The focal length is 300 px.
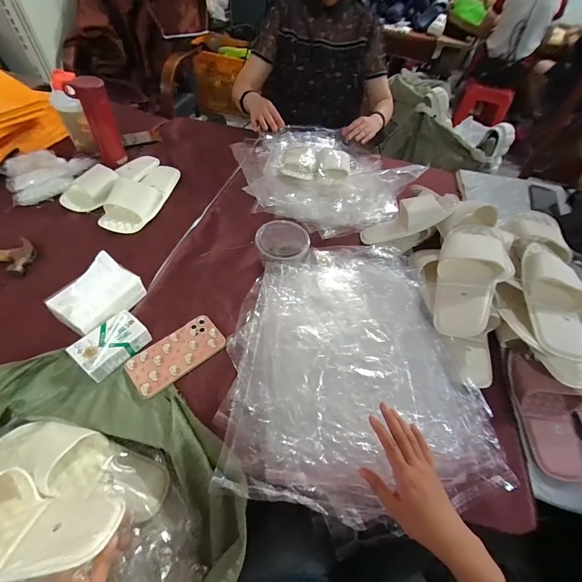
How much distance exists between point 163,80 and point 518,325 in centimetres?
162.0

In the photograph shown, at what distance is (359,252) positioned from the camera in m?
0.66

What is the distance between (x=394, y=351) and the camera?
52.6 cm

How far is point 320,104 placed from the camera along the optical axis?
1003mm

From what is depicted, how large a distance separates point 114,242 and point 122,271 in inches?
6.56

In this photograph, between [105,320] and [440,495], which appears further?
[105,320]

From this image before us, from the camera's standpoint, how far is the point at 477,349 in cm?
56.8

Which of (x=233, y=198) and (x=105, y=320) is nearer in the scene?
(x=105, y=320)

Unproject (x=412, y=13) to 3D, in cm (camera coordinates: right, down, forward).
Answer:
(75.7, -172.9, 185.6)

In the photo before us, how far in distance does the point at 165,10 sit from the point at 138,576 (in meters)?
1.78

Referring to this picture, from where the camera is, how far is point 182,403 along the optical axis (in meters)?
0.47

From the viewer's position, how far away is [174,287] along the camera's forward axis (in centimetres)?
60.3

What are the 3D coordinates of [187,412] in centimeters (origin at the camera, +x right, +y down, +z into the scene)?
(-16.4, 19.2, 47.1)

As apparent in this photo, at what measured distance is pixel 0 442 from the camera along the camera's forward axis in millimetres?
426

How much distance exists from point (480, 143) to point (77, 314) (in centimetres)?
126.9

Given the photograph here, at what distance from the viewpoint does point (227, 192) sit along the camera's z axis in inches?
30.37

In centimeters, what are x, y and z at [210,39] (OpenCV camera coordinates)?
(-56.2, -174.9, 206.8)

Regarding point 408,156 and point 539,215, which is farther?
point 408,156

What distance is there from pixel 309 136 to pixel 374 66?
33.0 centimetres

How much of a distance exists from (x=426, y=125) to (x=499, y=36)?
0.87 metres

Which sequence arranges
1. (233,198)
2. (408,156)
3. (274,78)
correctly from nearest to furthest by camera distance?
(233,198)
(274,78)
(408,156)

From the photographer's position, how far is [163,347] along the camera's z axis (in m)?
0.53

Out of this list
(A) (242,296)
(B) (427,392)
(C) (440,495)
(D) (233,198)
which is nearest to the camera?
(C) (440,495)
